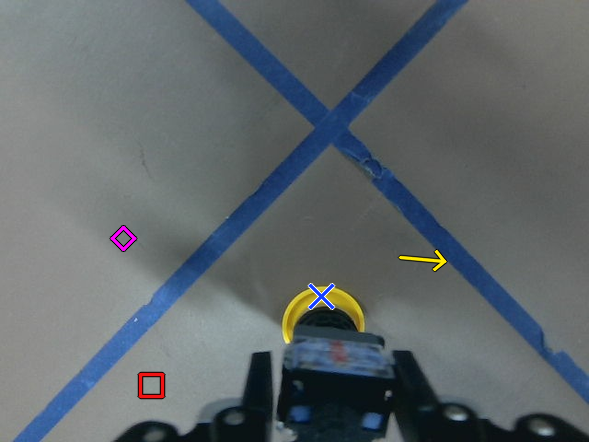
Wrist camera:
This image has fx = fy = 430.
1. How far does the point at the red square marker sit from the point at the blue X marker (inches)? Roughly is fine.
4 inches
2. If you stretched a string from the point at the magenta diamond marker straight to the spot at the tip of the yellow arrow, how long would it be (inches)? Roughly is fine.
6 inches
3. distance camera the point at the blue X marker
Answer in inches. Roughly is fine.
8 inches
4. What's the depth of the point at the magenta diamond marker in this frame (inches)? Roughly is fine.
8 inches
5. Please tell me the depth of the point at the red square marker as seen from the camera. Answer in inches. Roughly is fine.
8 inches
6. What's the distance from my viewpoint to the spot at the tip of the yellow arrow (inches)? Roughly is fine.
8 inches
